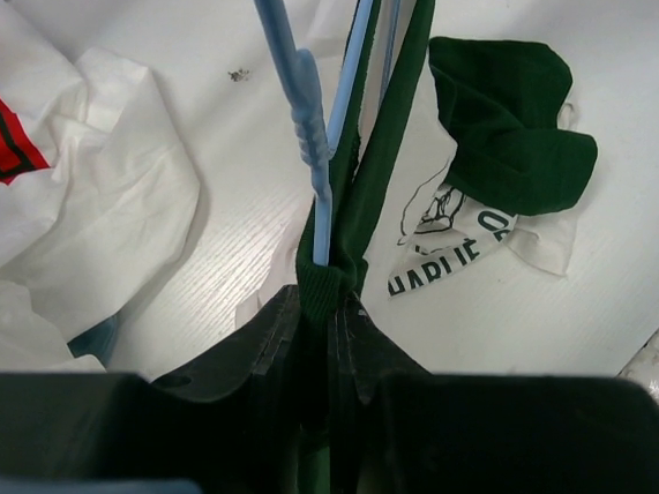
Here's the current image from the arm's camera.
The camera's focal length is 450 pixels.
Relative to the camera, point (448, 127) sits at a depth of 357 mm.
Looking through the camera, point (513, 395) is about 33 mm away.
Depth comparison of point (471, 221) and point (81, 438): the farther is point (471, 221).
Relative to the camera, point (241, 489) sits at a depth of 67 mm.
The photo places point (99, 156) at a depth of 382 mm.
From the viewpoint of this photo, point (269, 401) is 77 mm away.
